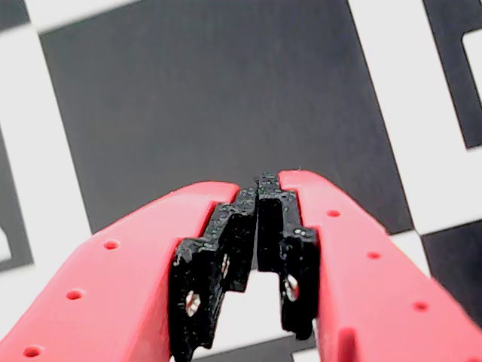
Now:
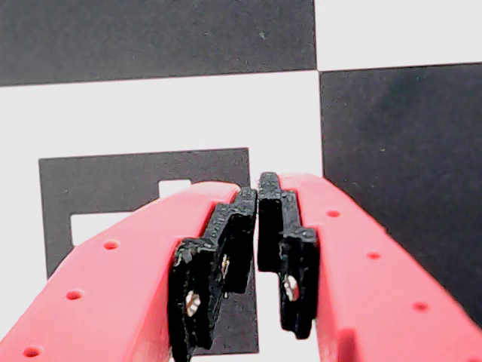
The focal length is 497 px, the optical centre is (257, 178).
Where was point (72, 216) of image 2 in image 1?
out of view
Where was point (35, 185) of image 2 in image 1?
out of view
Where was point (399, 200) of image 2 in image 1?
moved
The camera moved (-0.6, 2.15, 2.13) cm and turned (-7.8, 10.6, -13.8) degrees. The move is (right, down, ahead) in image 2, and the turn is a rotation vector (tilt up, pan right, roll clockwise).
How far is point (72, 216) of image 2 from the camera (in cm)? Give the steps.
In image 1: out of view, so can't triangulate
Depth ≈ 8.4 cm
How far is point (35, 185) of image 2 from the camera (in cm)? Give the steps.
In image 1: out of view, so can't triangulate
Depth ≈ 8.4 cm
